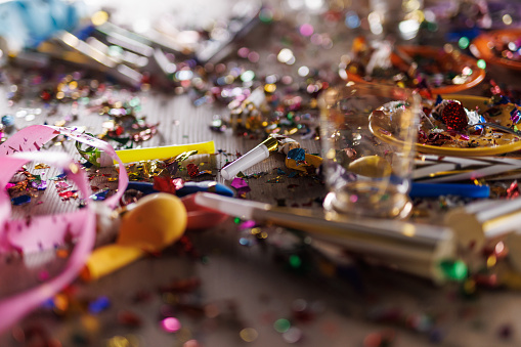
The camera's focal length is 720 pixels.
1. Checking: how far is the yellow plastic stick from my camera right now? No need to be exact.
59 cm
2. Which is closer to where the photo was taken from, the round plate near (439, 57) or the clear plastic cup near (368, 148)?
The clear plastic cup
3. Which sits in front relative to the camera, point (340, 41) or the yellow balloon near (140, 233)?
The yellow balloon near (140, 233)
